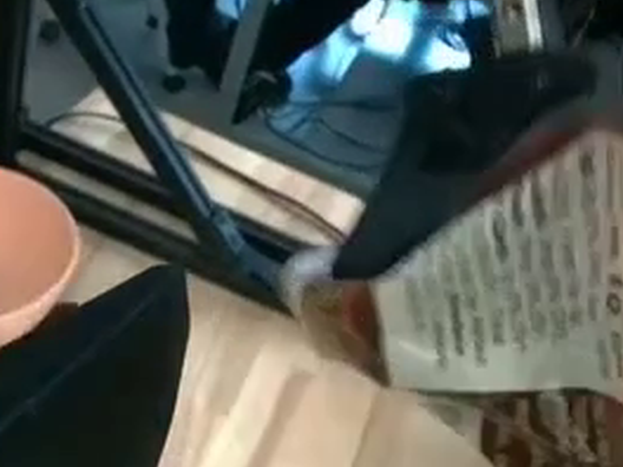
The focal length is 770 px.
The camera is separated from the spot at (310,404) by 604 mm.
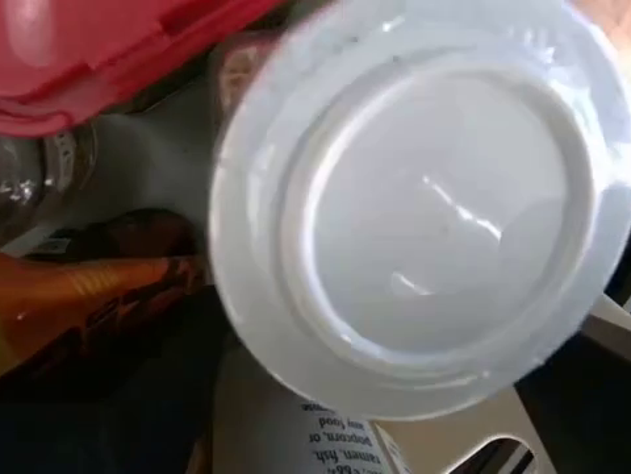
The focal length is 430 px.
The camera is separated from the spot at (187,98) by 129 mm.
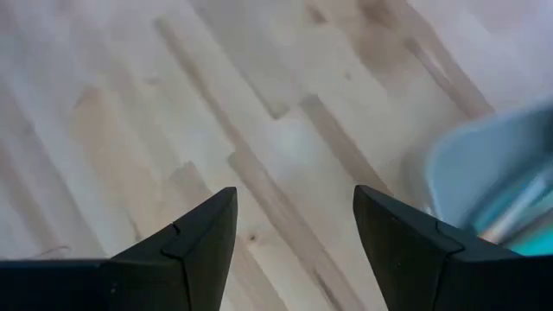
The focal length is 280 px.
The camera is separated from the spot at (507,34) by 213 mm.
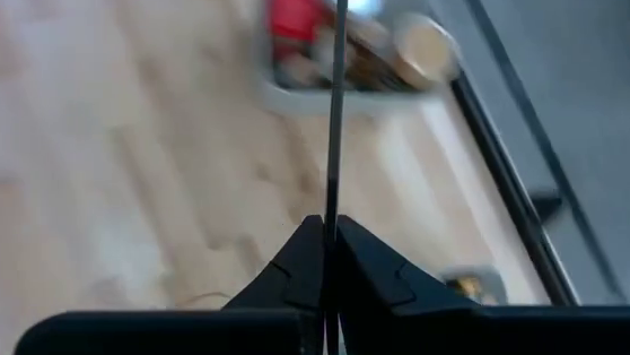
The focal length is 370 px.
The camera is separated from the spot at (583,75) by 1538 mm.
